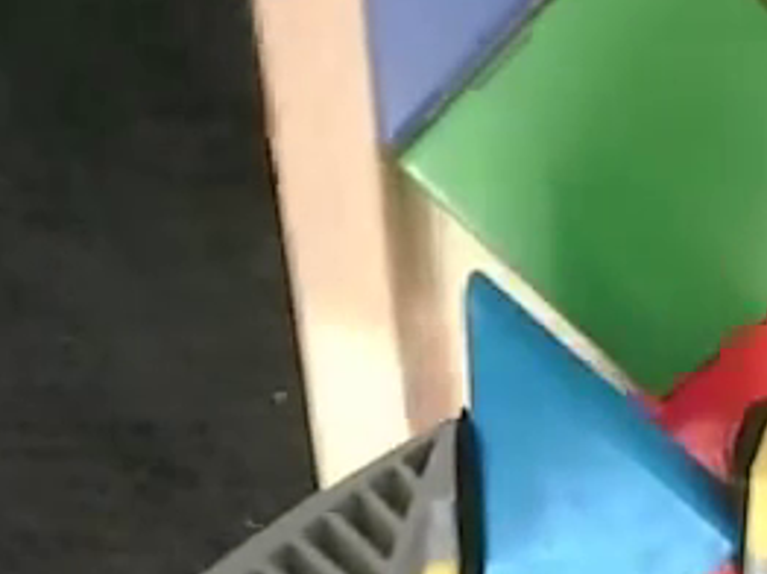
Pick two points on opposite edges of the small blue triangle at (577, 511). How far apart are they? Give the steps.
Physical size: about 2.4 cm
Edges: (475, 515), (736, 507)
Apparent size = sqrt((736 - 475)^2 + (515 - 507)^2) = 261 px
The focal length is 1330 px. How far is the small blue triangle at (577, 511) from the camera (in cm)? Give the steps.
Distance = focal length * physical size / apparent size = 1330 * 2.4 / 261 = 12.2 cm
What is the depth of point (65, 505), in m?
0.16
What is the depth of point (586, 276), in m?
0.13
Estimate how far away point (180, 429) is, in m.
0.15
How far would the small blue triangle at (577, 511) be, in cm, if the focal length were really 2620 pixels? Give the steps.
Distance = focal length * physical size / apparent size = 2620 * 2.4 / 261 = 24.1 cm
